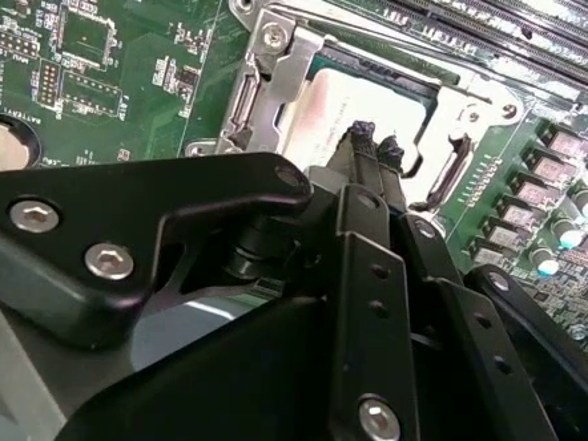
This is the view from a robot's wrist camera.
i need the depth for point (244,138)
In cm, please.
About 18.3 cm.

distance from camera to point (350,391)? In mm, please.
Around 65 mm.

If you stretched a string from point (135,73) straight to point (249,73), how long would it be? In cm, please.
It comes to 4.0 cm.

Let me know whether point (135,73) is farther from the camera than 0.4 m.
Nope.

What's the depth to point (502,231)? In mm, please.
Looks like 193 mm.

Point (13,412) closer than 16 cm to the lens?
Yep.

